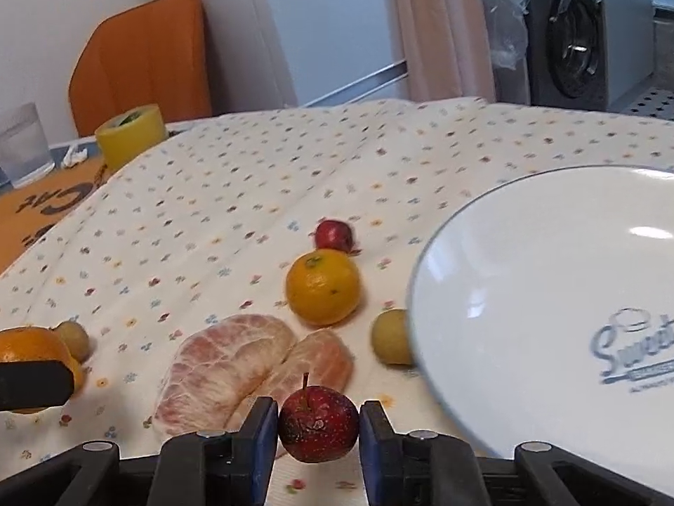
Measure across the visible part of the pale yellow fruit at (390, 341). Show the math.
Real span ≈ 2.6 cm
Edge pixels: (385, 310), (395, 367)
Span in pixels = √((395 - 385)² + (367 - 310)²) = 58 px
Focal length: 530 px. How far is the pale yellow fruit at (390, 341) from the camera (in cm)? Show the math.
Depth = focal length · real span / span in pixels = 530 · 2.6 / 58 = 23.8 cm
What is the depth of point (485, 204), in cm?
25.7
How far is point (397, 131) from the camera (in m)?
0.42
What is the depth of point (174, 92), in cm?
105.1
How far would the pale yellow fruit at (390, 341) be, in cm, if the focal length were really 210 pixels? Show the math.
Depth = focal length · real span / span in pixels = 210 · 2.6 / 58 = 9.4 cm
